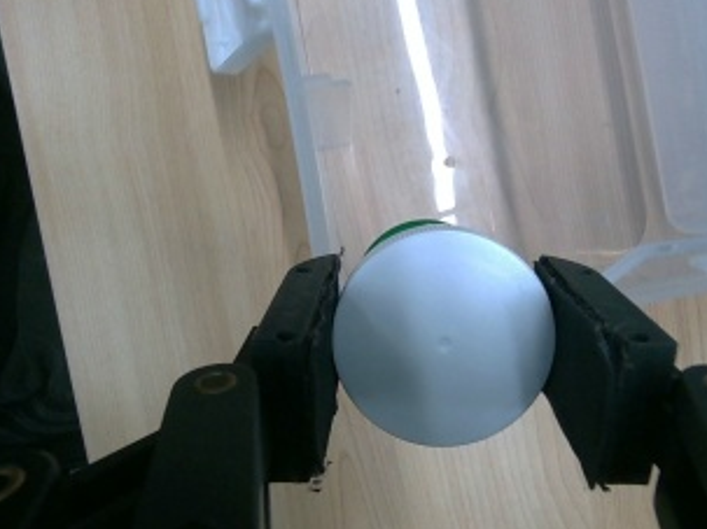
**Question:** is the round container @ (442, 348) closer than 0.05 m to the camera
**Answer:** no

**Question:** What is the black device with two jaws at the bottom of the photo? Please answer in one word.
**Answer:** Gripper

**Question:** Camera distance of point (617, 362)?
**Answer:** That's 0.068 m.

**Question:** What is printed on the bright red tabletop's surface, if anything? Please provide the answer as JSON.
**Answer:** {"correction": "The tabletop is not bright red; it is a light wood colour.", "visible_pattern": "wood grain"}

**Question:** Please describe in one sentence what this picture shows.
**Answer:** A black gripper holds a round object with a silver-grey top above a light wooden surface, next to a clear plastic container.

